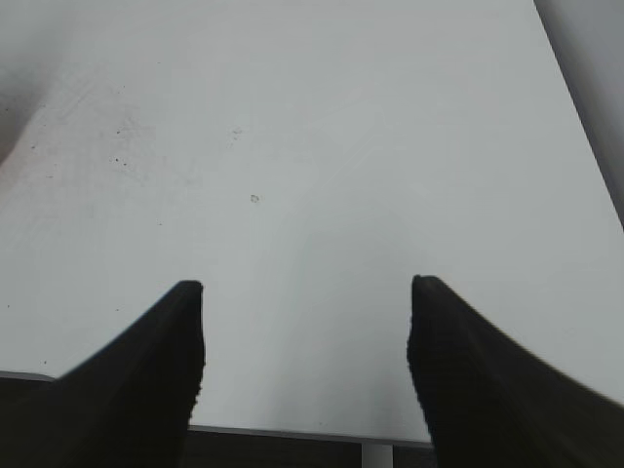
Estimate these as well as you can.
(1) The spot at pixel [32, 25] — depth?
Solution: 53.9 cm
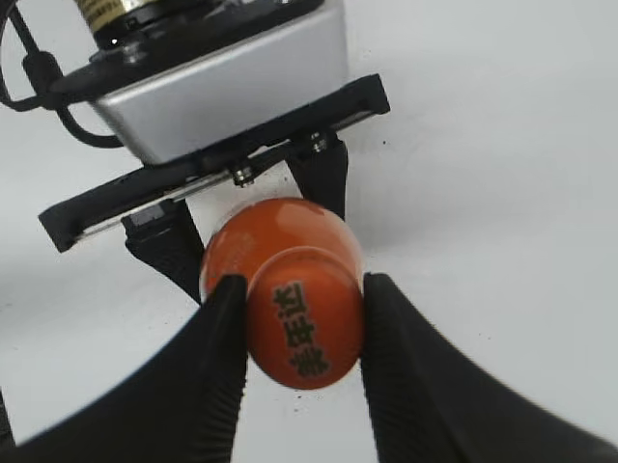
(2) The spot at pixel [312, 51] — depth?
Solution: 12.7 cm
